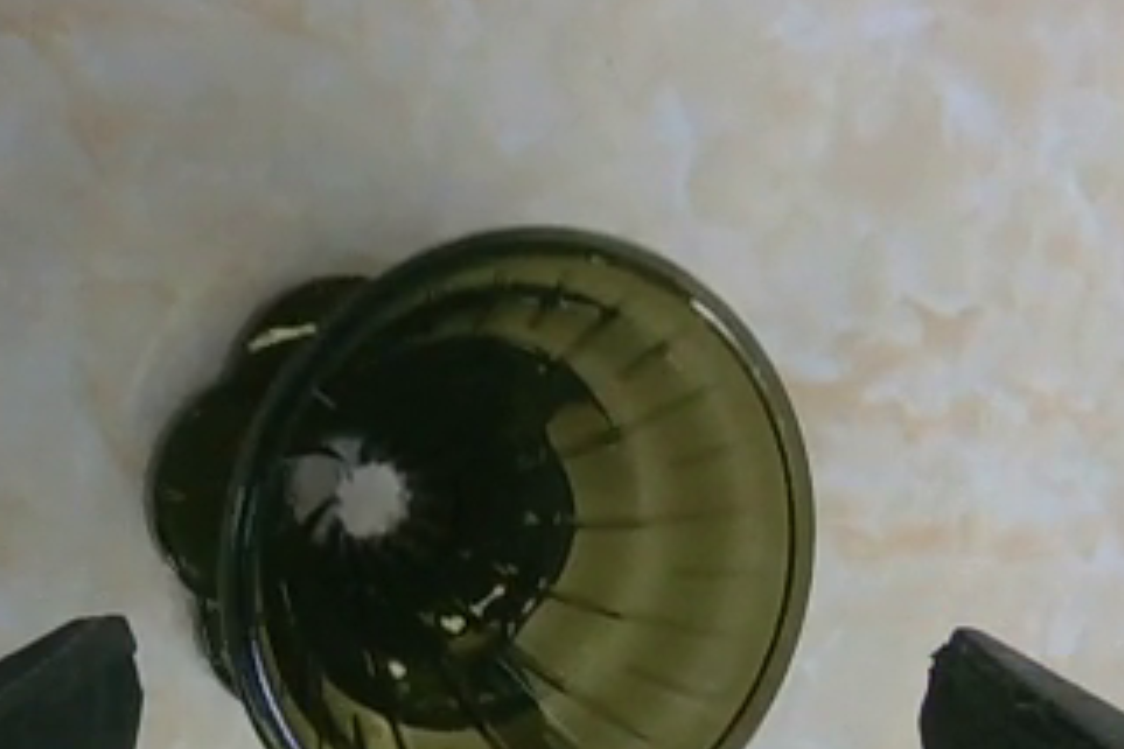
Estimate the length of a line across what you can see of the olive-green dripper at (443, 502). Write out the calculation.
Physical size: about 12.6 cm
Edge pixels: (234, 355), (758, 724)
Size in the image = sqrt((758 - 234)^2 + (724 - 355)^2) = 641 px
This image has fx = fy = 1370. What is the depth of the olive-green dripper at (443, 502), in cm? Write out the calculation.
Distance from the camera = focal length * physical size / size in the image = 1370 * 12.6 / 641 = 26.9 cm
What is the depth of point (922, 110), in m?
0.347
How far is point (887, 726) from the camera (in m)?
0.364
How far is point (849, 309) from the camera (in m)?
0.344
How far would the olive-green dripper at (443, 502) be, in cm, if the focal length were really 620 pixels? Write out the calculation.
Distance from the camera = focal length * physical size / size in the image = 620 * 12.6 / 641 = 12.2 cm
